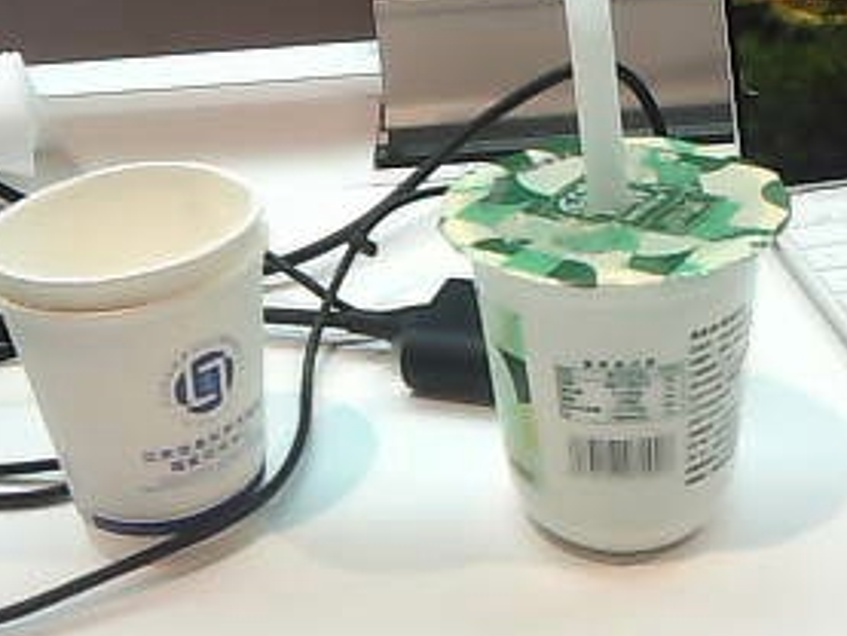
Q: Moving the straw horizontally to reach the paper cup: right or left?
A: Left.
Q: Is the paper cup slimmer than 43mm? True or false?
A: False.
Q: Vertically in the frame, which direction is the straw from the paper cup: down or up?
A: Up.
